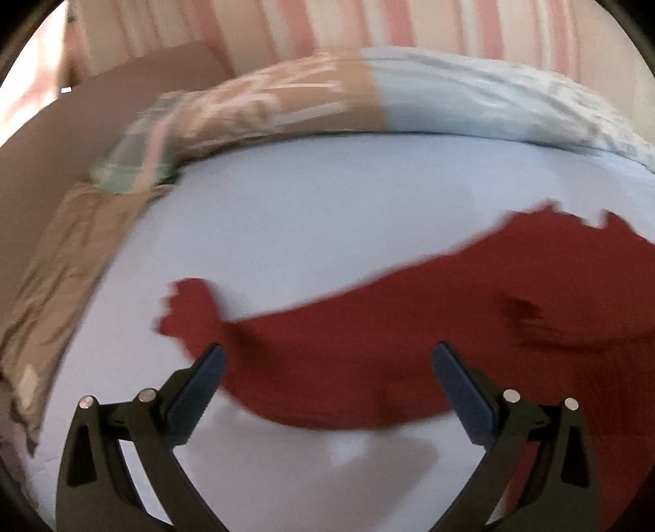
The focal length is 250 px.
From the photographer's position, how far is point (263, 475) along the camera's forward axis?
0.138 metres

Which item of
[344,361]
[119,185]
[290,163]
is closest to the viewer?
[344,361]

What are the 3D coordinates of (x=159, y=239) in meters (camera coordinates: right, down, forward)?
(-0.304, -0.053, 0.379)

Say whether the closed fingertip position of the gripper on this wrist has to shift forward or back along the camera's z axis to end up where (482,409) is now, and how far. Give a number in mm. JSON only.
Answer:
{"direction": "back", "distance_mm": 69}

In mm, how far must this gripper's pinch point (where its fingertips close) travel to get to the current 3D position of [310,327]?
84

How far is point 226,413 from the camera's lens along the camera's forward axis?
176 mm

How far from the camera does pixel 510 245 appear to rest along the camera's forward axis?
221mm

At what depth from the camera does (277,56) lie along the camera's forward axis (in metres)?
1.035

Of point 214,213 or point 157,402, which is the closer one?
point 157,402

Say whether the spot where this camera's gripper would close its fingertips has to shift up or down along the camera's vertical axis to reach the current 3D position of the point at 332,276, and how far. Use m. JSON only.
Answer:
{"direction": "up", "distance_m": 0.027}

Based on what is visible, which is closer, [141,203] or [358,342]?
[358,342]

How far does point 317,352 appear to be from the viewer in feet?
0.636

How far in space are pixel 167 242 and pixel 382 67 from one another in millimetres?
544

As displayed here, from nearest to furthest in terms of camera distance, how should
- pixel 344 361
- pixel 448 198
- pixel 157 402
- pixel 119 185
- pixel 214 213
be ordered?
pixel 157 402 < pixel 344 361 < pixel 448 198 < pixel 214 213 < pixel 119 185

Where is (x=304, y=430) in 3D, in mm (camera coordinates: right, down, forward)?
(-17, 121, 160)

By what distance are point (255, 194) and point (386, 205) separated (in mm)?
217

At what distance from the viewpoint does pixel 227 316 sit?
24.5 centimetres

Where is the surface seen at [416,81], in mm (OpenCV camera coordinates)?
(176, -376, 379)

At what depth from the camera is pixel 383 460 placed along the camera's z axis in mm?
136

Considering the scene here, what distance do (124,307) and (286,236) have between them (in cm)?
27.3

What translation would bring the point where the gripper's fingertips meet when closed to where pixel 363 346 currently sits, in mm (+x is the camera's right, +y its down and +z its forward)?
(28, 26, 60)

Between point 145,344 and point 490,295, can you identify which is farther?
point 145,344

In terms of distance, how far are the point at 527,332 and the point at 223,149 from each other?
75.2 cm

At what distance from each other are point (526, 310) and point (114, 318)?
0.511 m

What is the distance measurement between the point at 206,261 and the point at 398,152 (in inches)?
14.36

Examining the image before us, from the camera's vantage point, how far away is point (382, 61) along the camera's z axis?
0.402 meters

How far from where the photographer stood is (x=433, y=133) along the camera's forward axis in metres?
0.445
